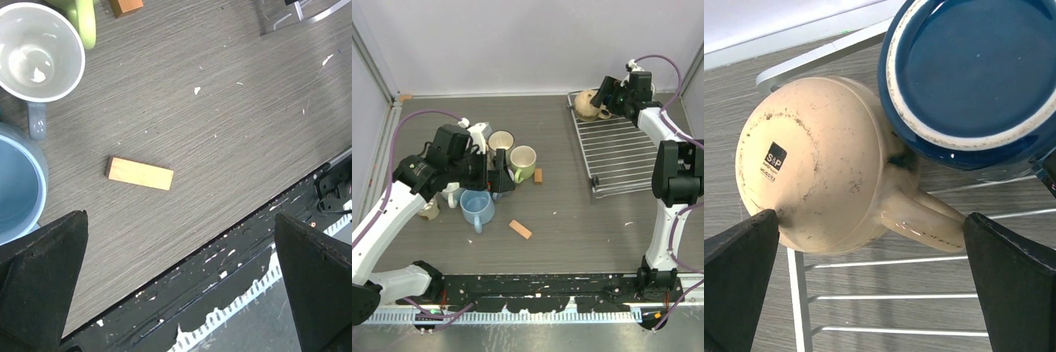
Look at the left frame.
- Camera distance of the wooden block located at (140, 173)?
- roughly 359mm
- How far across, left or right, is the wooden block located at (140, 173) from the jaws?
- 48mm left
